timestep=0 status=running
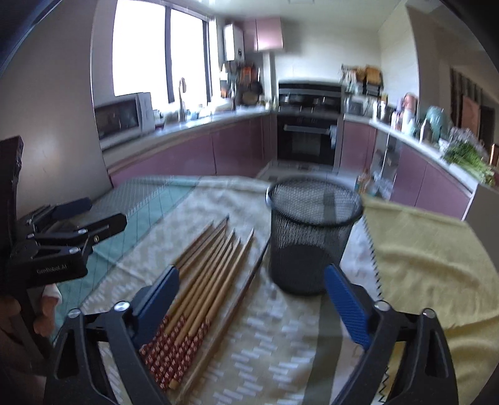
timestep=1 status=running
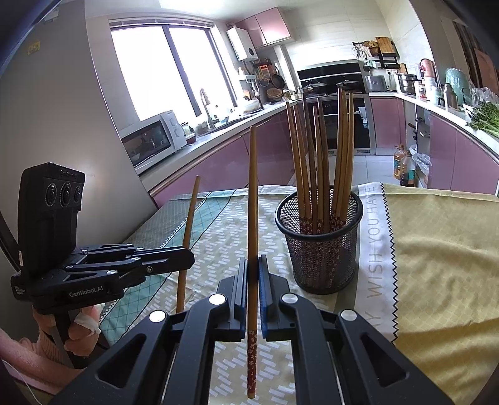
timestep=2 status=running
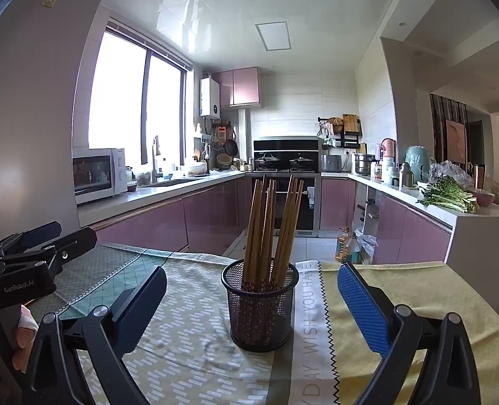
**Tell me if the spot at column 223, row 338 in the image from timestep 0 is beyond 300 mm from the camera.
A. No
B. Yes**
A

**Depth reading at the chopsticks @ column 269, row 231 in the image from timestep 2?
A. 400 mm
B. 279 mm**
B

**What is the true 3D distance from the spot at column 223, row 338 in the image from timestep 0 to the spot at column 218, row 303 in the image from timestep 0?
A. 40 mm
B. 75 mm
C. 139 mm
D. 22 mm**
A

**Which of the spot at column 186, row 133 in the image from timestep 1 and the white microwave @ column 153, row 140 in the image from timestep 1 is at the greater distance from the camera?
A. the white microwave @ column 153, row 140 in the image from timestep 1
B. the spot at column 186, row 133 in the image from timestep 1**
B

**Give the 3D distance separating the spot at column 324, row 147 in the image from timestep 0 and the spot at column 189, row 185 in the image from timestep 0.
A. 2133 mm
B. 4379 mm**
A

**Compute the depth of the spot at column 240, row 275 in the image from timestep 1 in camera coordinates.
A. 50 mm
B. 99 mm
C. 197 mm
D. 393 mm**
B

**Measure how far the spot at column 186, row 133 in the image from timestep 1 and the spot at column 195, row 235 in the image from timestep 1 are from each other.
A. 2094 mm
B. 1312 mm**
B

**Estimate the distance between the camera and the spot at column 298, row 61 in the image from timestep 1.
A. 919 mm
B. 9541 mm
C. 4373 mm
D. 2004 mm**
D

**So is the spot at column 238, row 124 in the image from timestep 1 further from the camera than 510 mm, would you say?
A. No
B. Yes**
B

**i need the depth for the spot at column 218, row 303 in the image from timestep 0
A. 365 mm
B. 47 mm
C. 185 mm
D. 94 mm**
C

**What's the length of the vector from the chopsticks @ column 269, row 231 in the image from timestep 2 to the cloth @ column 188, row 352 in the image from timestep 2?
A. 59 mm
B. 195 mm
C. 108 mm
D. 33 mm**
B

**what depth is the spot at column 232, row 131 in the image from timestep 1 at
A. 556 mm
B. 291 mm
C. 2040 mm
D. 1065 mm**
D

